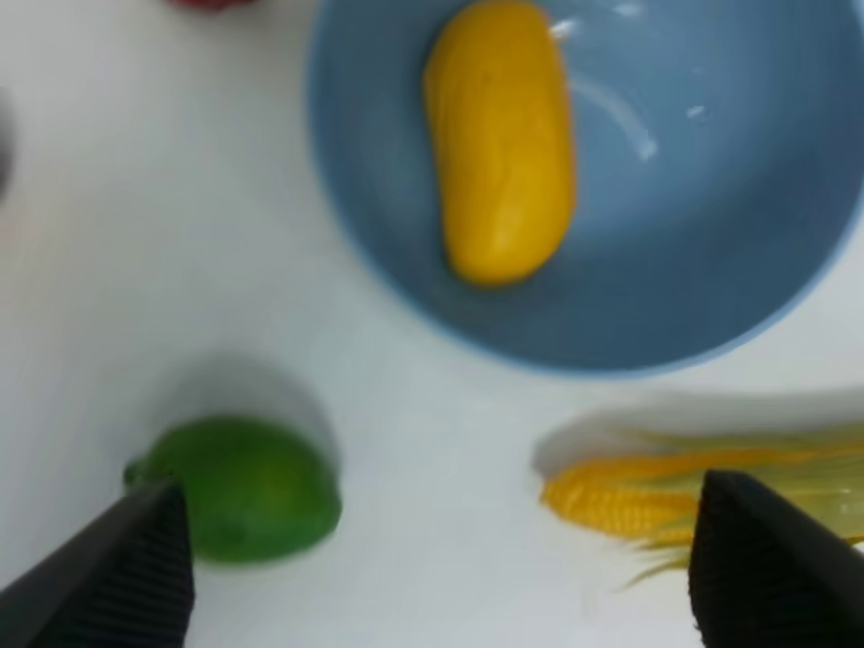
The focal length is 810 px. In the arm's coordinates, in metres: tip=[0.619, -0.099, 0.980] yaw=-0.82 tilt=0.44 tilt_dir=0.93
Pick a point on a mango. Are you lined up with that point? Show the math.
Mango: pixel (498, 135)
Going straight down, the gripper lands at: (485, 423)
Error right in the image ≈ 0.007 m
Error up in the image ≈ 0.106 m
Image right, in the arm's axes = (cos(yaw), sin(yaw)) = (cos(-0.82), sin(-0.82)) = (0.682, -0.731)
Image up, in the arm's axes = (-sin(yaw), cos(yaw)) = (0.731, 0.682)
Move = error right · image right + error up · image up = 0.007 · (0.682, -0.731) + 0.106 · (0.731, 0.682) = (0.082, 0.067) m
Goal = tip + move = (0.619, -0.099) + (0.082, 0.067) = (0.701, -0.032) m
Length of the move = √(0.082² + 0.067²) = 0.106 m
Lined up (within 0.02 m)? 0.106 ≥ 0.02, so no
